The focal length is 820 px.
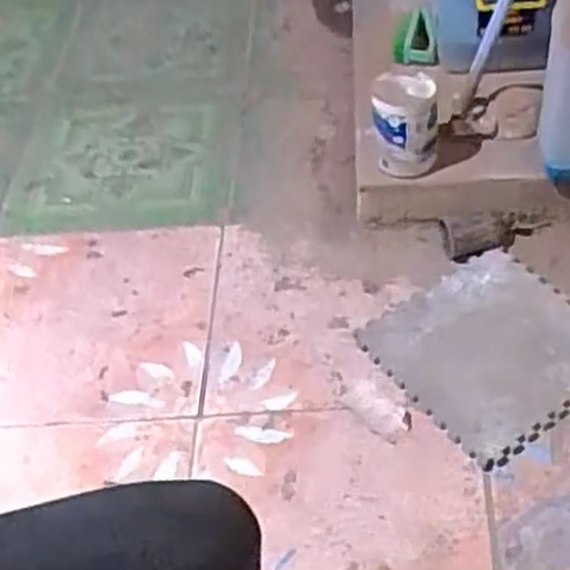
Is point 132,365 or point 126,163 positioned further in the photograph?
point 126,163

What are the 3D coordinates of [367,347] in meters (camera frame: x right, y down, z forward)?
(0.124, 0.094, 1.211)

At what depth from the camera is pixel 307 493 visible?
3.549ft

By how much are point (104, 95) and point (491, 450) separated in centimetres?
105.2

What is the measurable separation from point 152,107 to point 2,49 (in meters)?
0.529

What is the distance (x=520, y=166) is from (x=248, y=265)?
18.49 inches

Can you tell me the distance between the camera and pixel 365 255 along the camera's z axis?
1.375 metres

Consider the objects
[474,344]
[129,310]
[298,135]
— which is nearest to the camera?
[474,344]

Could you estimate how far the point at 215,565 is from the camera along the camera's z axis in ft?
1.724

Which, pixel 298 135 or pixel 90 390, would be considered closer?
pixel 90 390

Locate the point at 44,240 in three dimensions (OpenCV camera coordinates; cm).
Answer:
(-39.2, -7.0, 144.5)

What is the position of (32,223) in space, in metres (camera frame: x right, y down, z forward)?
(-0.446, -0.105, 1.570)

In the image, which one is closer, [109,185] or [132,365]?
[132,365]

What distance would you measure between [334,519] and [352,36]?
3.614ft

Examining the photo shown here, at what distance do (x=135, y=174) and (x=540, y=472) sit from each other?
36.22 inches

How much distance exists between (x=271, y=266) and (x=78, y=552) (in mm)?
868

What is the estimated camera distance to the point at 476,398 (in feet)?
3.687

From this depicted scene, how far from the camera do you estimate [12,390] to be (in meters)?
1.258

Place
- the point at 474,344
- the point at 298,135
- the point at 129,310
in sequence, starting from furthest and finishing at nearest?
the point at 298,135
the point at 129,310
the point at 474,344

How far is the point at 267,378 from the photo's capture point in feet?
3.946

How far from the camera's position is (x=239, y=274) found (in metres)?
1.371

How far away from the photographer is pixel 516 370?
1.140 m

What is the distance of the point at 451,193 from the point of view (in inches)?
51.27
